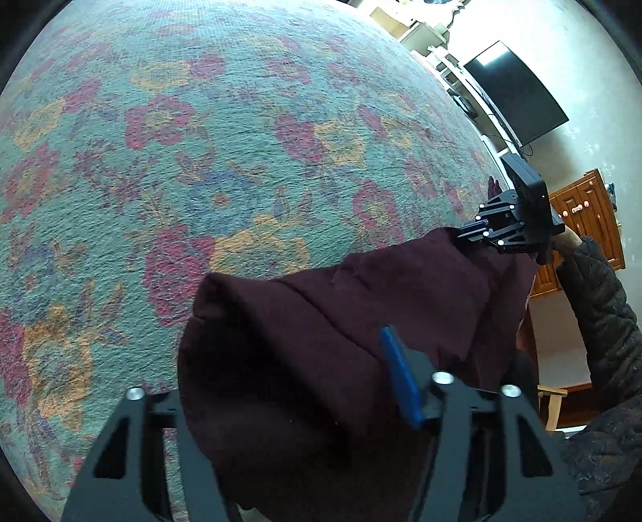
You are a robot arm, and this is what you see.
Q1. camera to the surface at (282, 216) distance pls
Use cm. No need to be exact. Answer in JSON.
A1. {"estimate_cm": 19}

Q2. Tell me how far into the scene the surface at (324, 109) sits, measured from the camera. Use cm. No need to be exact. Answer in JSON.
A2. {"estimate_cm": 26}

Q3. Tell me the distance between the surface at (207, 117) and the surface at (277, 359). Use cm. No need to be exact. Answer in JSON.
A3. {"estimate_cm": 22}

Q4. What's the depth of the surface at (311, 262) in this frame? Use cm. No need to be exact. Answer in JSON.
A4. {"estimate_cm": 19}

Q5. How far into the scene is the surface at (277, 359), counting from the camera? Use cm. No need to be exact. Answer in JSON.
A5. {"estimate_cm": 11}

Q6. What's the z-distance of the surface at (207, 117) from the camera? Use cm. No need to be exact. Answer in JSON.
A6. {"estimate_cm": 18}

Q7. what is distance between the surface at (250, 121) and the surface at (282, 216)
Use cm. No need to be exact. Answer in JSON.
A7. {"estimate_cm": 11}

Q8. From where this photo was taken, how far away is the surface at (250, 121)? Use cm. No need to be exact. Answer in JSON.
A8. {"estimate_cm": 20}

